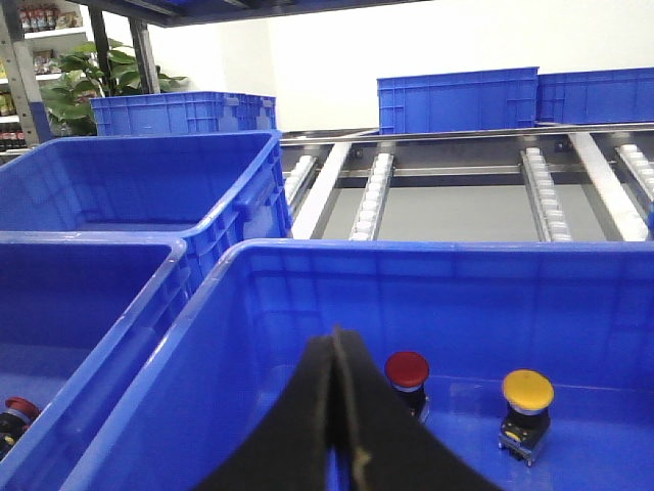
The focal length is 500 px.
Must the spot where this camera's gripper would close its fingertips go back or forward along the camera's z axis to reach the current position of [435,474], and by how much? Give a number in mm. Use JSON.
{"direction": "back", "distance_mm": 53}

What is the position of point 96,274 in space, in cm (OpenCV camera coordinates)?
(-24.8, 4.4, 55.3)

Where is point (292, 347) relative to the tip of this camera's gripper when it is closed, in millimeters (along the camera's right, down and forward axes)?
(-37, 92, 432)

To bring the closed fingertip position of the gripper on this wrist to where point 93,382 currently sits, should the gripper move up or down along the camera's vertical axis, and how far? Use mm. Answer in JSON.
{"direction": "down", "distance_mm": 74}

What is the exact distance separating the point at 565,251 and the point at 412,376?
0.548ft

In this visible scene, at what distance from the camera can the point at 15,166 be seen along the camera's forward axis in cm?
79.9

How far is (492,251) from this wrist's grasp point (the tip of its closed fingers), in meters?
0.351

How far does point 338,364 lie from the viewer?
3.83 inches

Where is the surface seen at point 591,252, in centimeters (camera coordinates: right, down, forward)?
(22.1, 1.5, 41.9)

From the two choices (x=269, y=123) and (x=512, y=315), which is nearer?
(x=512, y=315)

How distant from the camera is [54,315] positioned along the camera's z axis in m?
0.603

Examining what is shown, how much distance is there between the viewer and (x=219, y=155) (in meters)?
0.821

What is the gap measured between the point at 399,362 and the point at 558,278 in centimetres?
15.6

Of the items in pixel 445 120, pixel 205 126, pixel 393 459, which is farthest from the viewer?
pixel 205 126

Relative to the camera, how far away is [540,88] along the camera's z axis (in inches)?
67.24

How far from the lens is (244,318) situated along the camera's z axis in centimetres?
49.9

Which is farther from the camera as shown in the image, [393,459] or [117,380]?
[117,380]

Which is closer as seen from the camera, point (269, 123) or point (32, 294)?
point (32, 294)

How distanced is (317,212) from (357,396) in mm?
781

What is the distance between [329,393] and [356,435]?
0.014m

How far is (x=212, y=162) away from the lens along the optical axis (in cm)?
82.9

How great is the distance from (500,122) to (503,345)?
1.078m

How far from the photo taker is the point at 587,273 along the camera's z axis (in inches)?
16.92

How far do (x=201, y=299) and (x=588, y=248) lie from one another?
0.326 m

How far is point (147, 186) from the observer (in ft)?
2.890

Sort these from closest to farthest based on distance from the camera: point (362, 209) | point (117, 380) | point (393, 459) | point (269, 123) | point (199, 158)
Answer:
1. point (393, 459)
2. point (117, 380)
3. point (199, 158)
4. point (362, 209)
5. point (269, 123)

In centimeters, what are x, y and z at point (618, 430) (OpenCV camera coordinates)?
(26.4, 17.6, 45.4)
